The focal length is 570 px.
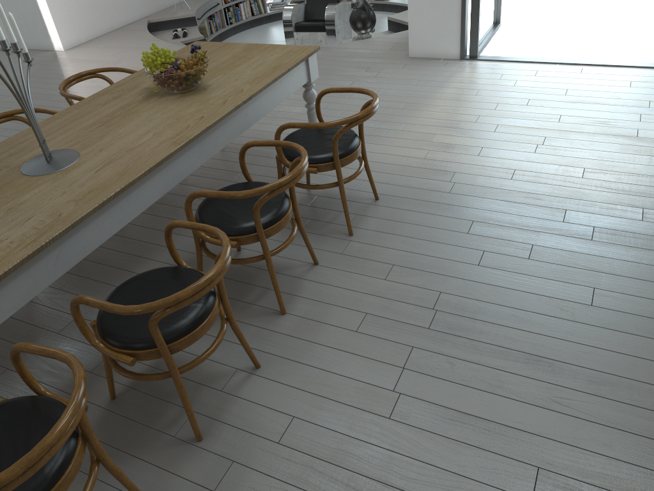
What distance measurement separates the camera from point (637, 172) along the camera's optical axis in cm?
352

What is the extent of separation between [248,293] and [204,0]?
24.5 feet

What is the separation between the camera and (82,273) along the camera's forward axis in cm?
326

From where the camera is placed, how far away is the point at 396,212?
11.3ft

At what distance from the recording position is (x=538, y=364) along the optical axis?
2372mm

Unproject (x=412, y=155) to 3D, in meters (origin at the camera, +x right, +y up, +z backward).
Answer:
(0.61, 0.51, -4.01)

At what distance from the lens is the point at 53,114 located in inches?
138

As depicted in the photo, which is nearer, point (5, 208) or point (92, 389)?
point (5, 208)

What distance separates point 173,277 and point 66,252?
16.4 inches

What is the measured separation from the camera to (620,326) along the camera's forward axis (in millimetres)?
2498

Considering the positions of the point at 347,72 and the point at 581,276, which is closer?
the point at 581,276

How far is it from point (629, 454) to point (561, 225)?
1.43 meters

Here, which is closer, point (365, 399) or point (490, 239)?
point (365, 399)

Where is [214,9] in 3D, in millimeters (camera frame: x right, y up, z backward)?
(-1831, 3546, -9194)

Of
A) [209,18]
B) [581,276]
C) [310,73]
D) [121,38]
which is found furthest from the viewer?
[209,18]

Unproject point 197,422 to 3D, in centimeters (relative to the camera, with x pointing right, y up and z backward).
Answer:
(-53, -79, -232)

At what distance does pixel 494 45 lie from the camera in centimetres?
578

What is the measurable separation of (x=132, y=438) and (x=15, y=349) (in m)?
0.70

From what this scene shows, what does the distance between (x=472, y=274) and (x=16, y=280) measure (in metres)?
2.05

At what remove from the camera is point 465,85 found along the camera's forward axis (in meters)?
4.97

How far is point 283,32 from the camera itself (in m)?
9.55

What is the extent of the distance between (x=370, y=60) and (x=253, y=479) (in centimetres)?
461

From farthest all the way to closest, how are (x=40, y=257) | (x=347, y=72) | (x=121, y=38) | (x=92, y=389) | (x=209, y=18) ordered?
(x=209, y=18), (x=121, y=38), (x=347, y=72), (x=92, y=389), (x=40, y=257)
